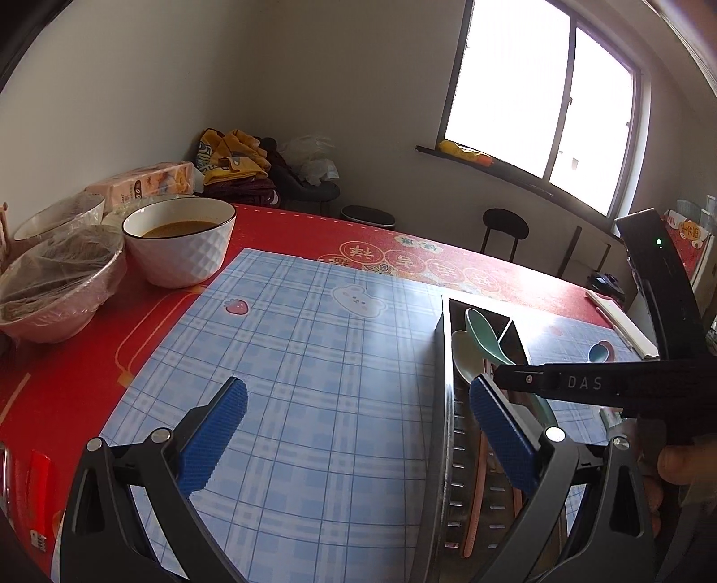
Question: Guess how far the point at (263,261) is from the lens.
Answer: ~35.7 centimetres

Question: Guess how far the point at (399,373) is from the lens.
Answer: ~23.7 centimetres

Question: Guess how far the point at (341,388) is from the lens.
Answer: ~21.3 centimetres

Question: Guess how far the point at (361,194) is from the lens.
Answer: ~118.6 centimetres

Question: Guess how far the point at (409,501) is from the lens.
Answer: ~14.0 centimetres

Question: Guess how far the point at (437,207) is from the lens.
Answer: ~119.9 centimetres

